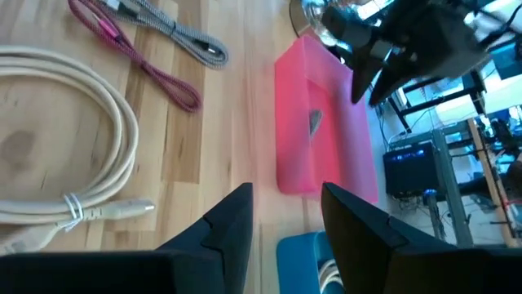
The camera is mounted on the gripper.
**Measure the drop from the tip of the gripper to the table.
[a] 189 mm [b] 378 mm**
a

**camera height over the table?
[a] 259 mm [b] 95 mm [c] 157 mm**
a

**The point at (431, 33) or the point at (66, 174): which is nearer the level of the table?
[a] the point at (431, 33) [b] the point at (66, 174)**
b

